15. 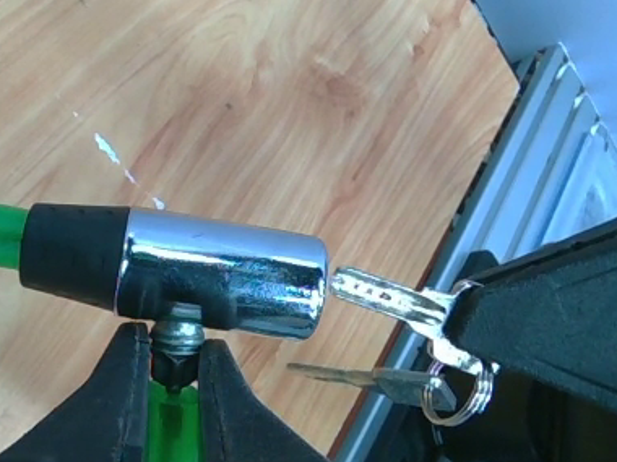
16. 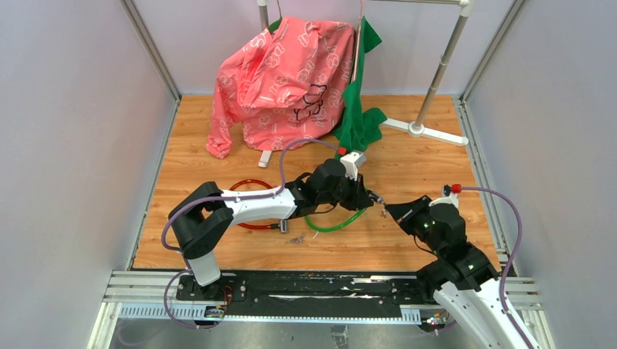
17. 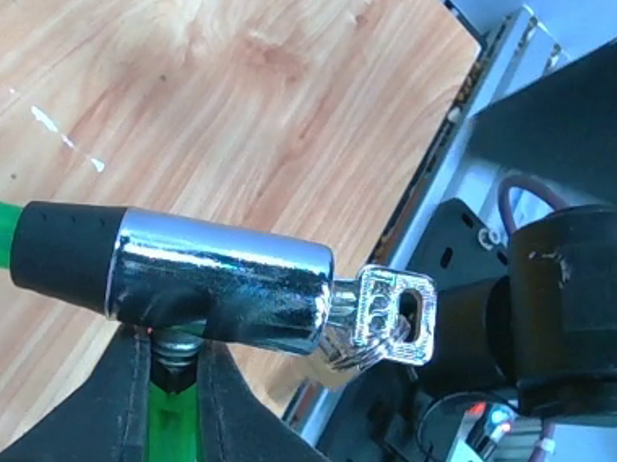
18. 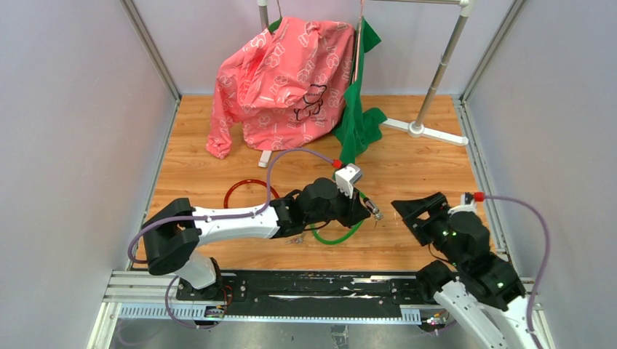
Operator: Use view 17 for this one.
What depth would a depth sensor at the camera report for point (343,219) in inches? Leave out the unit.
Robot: 15.9
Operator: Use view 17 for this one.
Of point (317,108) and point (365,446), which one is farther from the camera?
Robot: point (317,108)
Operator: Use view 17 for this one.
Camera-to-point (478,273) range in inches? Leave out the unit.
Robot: 17.8
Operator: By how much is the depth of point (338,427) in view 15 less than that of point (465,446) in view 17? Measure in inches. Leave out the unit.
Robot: 2.6
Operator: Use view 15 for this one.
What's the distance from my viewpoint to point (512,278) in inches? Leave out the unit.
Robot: 6.0
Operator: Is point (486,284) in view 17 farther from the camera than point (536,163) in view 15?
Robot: no
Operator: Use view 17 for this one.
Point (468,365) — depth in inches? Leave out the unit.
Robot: 13.9
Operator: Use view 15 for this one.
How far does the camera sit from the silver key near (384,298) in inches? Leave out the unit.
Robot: 5.9
